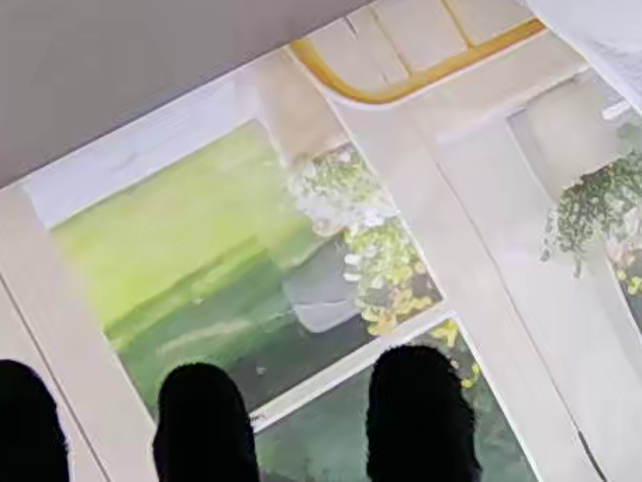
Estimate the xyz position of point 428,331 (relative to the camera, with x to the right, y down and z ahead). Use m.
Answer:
(0.070, 0.063, 0.534)

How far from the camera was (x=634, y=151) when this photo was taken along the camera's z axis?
0.604 m

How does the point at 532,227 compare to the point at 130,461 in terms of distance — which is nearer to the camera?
the point at 130,461

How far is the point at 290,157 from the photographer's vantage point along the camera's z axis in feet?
1.770

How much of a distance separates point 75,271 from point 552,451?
349 mm

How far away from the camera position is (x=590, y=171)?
0.590 meters

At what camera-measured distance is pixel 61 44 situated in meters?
0.326

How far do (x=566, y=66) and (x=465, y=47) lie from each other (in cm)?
7.7

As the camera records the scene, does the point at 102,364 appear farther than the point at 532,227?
No

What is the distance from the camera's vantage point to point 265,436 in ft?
1.638

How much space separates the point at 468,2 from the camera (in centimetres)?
59.2

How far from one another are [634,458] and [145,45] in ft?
1.426

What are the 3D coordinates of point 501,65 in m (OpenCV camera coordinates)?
(0.124, -0.122, 0.587)

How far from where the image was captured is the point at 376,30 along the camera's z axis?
1.871 feet

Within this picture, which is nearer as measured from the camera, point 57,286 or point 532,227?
point 57,286

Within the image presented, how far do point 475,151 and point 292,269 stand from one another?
15.5cm

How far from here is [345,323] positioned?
0.523m

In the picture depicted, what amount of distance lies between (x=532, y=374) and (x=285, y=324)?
0.573 ft

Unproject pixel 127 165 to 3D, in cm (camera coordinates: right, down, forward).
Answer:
(-13.5, -5.2, 52.6)

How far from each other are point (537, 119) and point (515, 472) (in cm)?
24.8

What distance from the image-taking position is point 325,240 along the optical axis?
532 millimetres
